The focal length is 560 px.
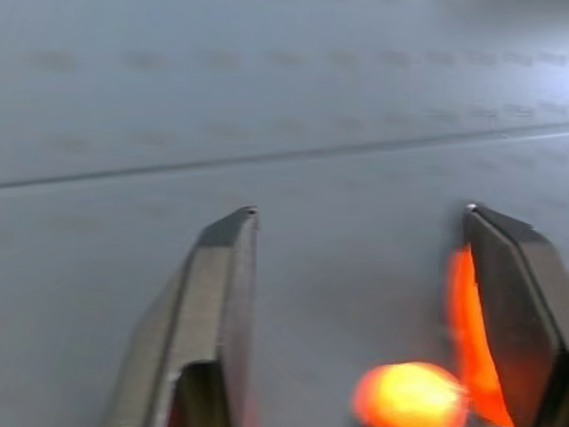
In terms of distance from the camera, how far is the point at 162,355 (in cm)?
9.5

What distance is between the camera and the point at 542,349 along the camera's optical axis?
97 mm

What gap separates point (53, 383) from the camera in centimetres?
20.2

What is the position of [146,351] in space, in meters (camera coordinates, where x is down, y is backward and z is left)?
(0.023, -0.097, 0.023)

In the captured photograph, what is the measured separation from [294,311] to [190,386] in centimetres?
13.4

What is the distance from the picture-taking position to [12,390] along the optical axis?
19.8cm

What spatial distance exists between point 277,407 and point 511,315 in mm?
137

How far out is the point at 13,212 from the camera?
0.194 metres

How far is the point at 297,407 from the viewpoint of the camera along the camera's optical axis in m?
0.231

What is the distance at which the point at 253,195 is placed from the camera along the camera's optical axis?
217 mm

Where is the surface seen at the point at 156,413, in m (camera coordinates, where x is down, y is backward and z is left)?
(0.029, -0.084, 0.018)

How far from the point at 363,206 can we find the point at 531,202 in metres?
0.090

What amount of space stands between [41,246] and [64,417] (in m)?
0.061

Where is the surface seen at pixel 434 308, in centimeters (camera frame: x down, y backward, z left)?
(4.3, -24.7, -6.8)

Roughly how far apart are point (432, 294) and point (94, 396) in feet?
0.465

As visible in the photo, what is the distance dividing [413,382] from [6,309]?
0.159 m

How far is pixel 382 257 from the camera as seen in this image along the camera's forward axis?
0.237 m

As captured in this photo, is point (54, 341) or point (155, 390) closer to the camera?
point (155, 390)

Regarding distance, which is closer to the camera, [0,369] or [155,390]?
[155,390]

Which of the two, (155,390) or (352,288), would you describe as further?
(352,288)

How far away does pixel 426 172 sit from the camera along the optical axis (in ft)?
0.788
